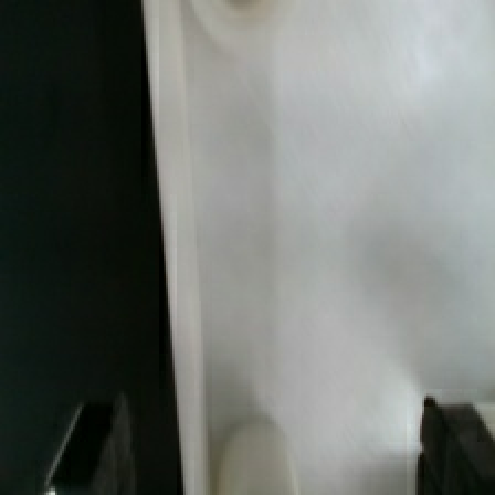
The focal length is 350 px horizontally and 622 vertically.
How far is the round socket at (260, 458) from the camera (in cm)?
14.8
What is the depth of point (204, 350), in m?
0.139
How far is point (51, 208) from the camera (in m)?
0.125
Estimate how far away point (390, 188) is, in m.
0.133
